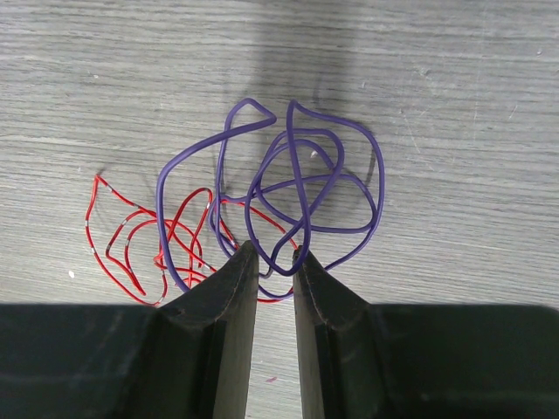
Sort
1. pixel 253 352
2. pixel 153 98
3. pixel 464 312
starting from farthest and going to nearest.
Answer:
pixel 253 352 → pixel 153 98 → pixel 464 312

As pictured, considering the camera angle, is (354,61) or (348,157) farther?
(348,157)

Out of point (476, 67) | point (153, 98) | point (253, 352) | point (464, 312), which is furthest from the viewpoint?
point (253, 352)

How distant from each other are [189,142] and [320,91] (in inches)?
2.32

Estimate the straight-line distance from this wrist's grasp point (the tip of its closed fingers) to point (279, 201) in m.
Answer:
0.022

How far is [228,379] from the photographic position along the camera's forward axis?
68 millimetres

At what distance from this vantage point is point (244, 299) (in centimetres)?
9.5

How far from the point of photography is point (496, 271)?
15.6cm

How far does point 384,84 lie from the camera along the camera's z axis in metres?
0.120

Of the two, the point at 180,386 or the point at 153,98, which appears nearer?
the point at 180,386

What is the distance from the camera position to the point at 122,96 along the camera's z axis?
139 mm

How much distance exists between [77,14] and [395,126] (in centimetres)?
12.4

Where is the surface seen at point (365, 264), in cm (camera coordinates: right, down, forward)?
(4.1, 2.7, 16.7)

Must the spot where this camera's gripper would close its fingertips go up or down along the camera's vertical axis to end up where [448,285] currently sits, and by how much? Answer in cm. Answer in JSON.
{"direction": "down", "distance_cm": 1.9}

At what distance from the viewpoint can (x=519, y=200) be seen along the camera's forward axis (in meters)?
0.135

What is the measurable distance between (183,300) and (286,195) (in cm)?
7.9

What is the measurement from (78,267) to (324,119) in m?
0.174

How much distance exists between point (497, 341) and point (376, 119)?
0.348 ft

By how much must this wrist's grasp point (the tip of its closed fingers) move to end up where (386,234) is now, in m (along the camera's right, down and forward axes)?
(0.051, -0.007, 0.006)

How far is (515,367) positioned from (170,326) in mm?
37

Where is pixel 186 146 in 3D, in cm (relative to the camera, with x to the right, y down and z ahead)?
(-4.1, -2.7, 14.7)

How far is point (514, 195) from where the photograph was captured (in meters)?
0.135

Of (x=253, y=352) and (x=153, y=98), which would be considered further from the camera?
(x=253, y=352)

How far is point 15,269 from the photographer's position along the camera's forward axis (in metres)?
0.219

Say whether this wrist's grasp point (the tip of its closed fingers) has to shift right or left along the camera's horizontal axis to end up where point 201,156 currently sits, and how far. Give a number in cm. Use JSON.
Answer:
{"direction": "left", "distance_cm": 3.2}

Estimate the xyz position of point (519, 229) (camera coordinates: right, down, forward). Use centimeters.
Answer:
(10.0, 0.8, 14.2)

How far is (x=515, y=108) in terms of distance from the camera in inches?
4.60
